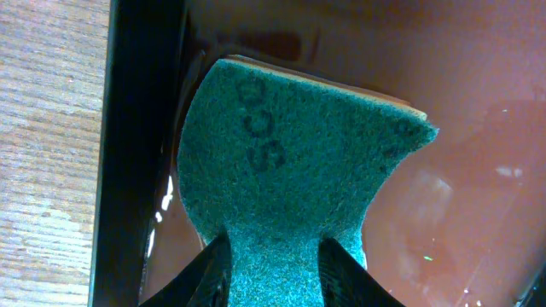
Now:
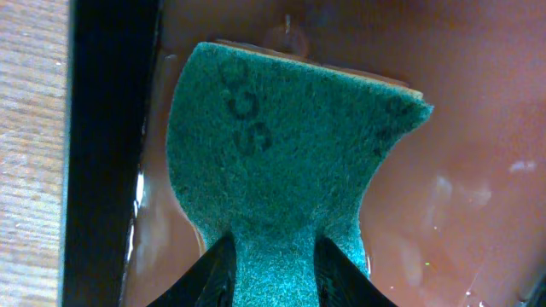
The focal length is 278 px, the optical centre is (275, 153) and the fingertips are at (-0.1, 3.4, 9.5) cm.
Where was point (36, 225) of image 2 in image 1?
[45, 242]
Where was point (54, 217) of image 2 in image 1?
[65, 232]
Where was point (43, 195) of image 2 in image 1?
[53, 211]
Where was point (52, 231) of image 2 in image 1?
[64, 247]
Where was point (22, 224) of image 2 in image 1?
[31, 241]
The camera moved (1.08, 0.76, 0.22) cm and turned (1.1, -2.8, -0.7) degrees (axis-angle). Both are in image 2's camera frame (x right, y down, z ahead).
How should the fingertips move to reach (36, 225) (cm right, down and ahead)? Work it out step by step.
Same point in image 1: (45, 242)
Lens distortion: small
Without the rotation = (45, 242) rotated by (-1.1, 2.8, 0.7) degrees = (65, 242)
Disparity in x = 65 - 36 = 29 px
Pixels from centre = 65 - 275 = -210 px
Depth = (focal length * move right - pixels from centre * move ahead) / disparity = (278 * 1.08 - (-210) * 0.22) / 29 = (300.24 - (-46.2)) / 29 = 346.44 / 29 = 11.9 cm
Right of the camera ~ -10.4 cm
Down from the camera ~ 3.1 cm
Offset = (right, down, depth) - fingertips = (-10.4, 3.1, 11.9) - (-0.1, 3.4, 9.5) = (-10.3, -0.3, 2.4) cm
Between the fingers? no
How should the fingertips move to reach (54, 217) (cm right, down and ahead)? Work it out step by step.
Same point in image 1: (65, 232)
Lens distortion: small
Without the rotation = (65, 232) rotated by (-1.1, 2.8, 0.7) degrees = (84, 233)
Disparity in x = 84 - 54 = 30 px
Pixels from centre = 84 - 275 = -191 px
Depth = (focal length * move right - pixels from centre * move ahead) / disparity = (278 * 1.08 - (-191) * 0.22) / 30 = (300.24 - (-42.02)) / 30 = 342.26 / 30 = 11.4 cm
Right of the camera = (x - centre x) * depth / focal length = (54 - 275) * 11.4 / 278 = -9.1 cm
Down from the camera = (y - centre y) * depth / focal length = (217 - 153) * 11.4 / 278 = 2.6 cm
Offset = (right, down, depth) - fingertips = (-9.1, 2.6, 11.4) - (-0.1, 3.4, 9.5) = (-9.0, -0.8, 1.9) cm
Between the fingers? no
